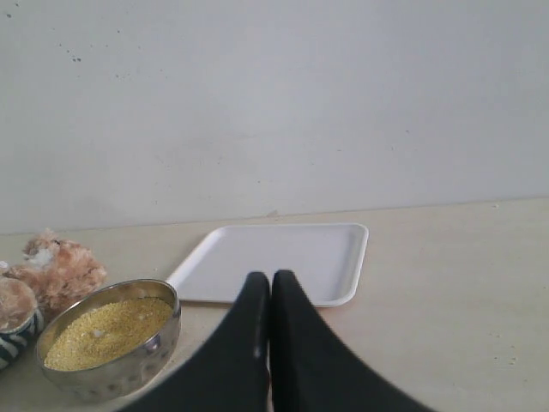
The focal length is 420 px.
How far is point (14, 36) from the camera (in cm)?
67.0
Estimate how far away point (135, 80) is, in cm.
66.9
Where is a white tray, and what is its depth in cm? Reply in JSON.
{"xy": [322, 253], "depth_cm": 58.7}
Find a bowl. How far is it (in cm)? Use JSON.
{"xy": [113, 379], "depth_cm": 37.7}
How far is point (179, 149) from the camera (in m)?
0.715
